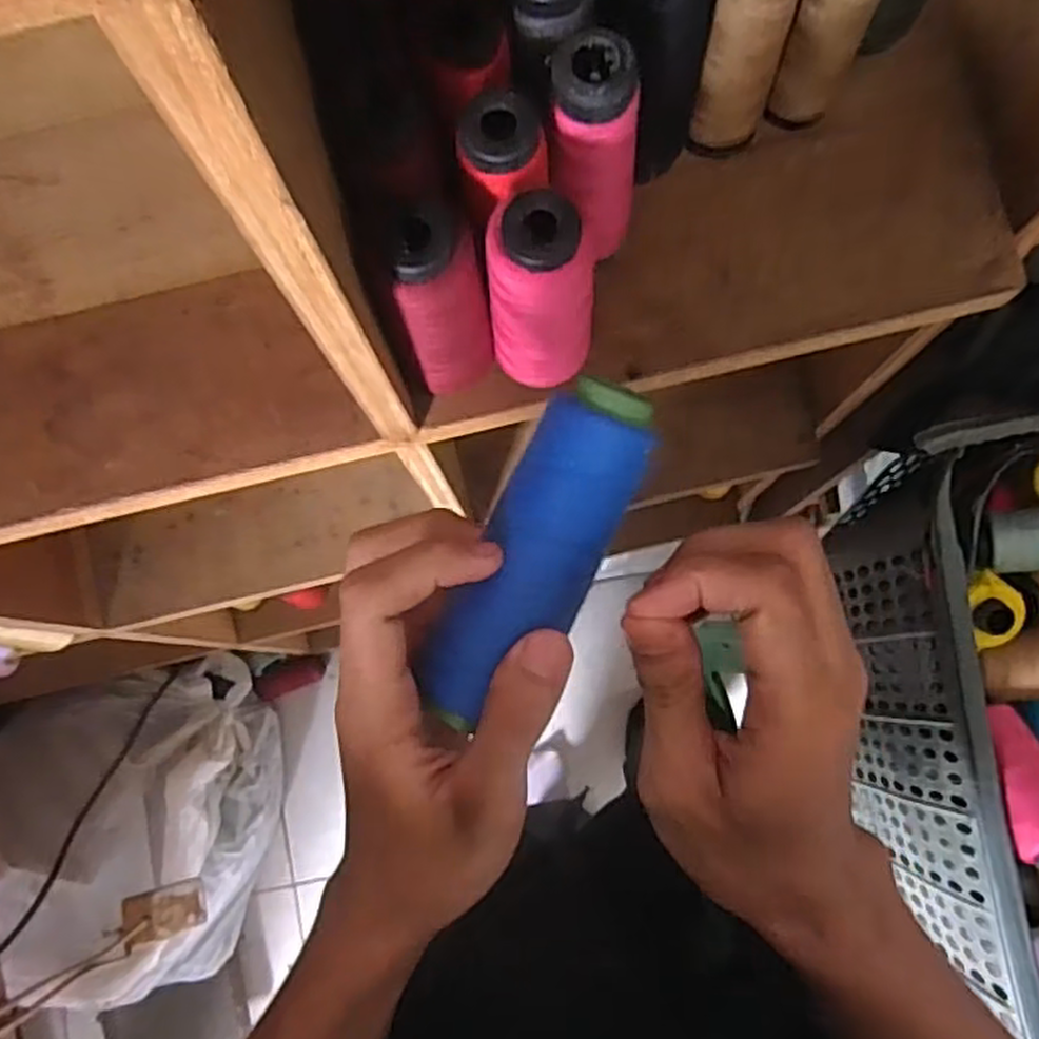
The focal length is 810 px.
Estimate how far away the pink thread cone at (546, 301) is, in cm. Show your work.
Edge pixels: (531, 189), (552, 390)
Real span ≈ 8.7 cm
Span in pixels = √((552 − 531)² + (390 − 189)²) = 202 px
Distance = focal length × real span ÷ span in pixels = 810 × 8.7 ÷ 202 = 34.9 cm
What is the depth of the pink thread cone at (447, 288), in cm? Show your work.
Edge pixels: (418, 205), (464, 391)
Real span ≈ 8.2 cm
Span in pixels = √((464 − 418)² + (391 − 205)²) = 192 px
Distance = focal length × real span ÷ span in pixels = 810 × 8.2 ÷ 192 = 34.6 cm
